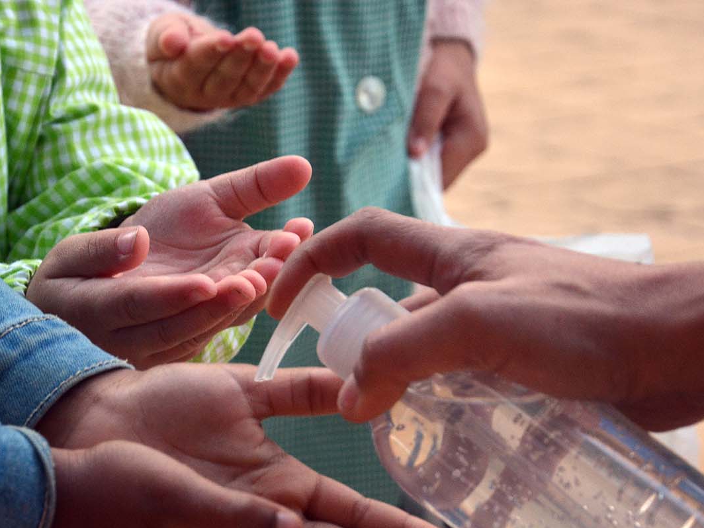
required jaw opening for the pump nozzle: 0.5 inches.
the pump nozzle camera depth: 21.8 inches.
